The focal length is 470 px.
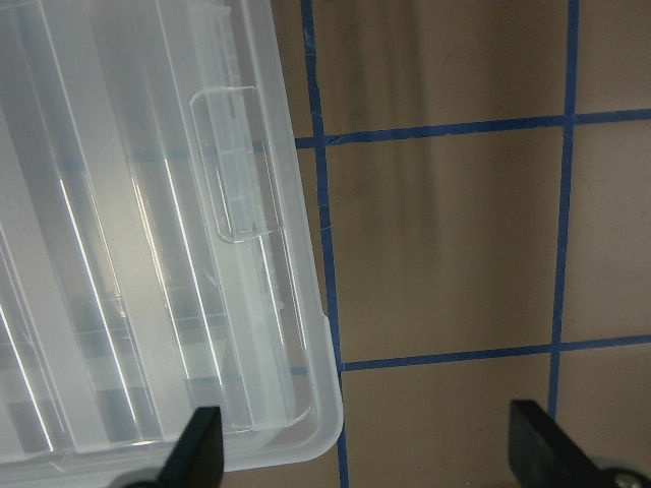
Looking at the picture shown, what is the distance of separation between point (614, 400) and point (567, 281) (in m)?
0.16

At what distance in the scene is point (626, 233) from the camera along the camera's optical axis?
478 millimetres

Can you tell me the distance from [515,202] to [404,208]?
0.360 feet

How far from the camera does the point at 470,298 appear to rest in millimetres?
492

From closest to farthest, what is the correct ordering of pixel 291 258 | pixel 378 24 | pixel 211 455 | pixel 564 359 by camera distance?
pixel 211 455 → pixel 291 258 → pixel 378 24 → pixel 564 359

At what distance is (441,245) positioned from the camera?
475 millimetres

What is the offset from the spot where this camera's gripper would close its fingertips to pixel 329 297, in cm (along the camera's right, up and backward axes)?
(-1.0, 0.3, -32.6)

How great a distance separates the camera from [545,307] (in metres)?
0.50

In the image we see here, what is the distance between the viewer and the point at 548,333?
507 mm

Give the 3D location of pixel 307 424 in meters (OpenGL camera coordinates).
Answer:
(-0.013, -0.120, -0.315)

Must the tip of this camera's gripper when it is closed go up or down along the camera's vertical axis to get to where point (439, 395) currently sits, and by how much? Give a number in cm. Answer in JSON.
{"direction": "down", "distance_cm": 11.0}

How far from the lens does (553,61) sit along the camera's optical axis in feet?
1.41

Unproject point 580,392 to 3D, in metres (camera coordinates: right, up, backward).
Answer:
(0.283, -0.167, -0.529)

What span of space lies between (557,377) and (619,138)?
0.853 ft

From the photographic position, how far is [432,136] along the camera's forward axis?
0.45 meters

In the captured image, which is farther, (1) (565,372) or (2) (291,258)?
(1) (565,372)

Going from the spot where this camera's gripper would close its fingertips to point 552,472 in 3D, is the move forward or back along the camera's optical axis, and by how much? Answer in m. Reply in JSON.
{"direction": "back", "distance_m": 0.043}

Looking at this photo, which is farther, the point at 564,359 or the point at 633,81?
the point at 564,359

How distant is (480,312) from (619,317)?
0.500 ft

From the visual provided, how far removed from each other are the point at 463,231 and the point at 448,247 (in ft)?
0.07

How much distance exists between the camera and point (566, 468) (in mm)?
110

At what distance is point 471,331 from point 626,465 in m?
0.27

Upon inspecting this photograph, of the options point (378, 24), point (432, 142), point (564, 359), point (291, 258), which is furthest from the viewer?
point (564, 359)

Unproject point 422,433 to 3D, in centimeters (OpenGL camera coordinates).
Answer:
(10.8, -21.5, -53.6)

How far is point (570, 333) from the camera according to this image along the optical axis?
0.51 metres

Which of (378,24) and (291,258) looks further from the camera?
(378,24)

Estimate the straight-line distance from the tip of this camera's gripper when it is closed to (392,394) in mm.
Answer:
381
